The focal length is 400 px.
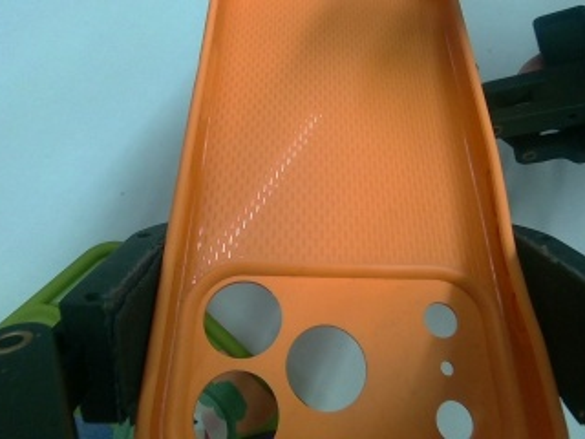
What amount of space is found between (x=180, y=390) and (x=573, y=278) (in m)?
0.07

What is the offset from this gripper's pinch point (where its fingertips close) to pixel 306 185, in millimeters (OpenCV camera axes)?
(-9, -15, -25)

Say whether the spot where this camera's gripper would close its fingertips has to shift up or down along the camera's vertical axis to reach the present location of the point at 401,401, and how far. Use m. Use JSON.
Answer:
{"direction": "down", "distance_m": 0.025}

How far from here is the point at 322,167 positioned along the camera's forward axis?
90 mm

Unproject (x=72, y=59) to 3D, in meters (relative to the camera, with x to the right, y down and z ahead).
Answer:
(-0.118, -0.086, 0.214)

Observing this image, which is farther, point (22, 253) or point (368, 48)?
point (22, 253)

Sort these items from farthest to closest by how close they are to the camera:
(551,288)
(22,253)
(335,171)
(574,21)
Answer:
(22,253)
(574,21)
(335,171)
(551,288)

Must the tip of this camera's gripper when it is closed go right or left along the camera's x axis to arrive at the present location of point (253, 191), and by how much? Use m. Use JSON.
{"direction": "left", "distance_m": 0.021}

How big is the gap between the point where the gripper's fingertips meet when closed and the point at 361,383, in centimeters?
7.8

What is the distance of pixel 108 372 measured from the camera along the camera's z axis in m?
0.06

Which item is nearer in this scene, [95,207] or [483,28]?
[95,207]

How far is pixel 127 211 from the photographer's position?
0.18 m

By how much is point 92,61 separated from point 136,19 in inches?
1.50

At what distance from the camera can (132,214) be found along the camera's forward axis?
182 millimetres

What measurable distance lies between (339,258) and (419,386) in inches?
1.10

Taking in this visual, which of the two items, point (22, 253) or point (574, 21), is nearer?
point (574, 21)

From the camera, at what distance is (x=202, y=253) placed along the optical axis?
8.1 centimetres

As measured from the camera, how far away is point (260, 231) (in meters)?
0.08

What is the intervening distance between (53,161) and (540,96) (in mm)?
205

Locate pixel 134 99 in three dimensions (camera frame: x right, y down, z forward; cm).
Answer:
(-8.2, -6.2, 20.7)

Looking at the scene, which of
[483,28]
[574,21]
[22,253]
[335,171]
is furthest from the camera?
[483,28]

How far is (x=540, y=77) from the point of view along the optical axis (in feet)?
0.43

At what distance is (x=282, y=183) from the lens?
3.46 inches

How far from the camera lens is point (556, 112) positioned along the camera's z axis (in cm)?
12.9

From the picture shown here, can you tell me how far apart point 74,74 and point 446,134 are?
7.82 inches

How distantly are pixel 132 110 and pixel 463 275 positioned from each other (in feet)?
0.60

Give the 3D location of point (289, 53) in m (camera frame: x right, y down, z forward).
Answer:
(-0.001, -0.043, 0.104)
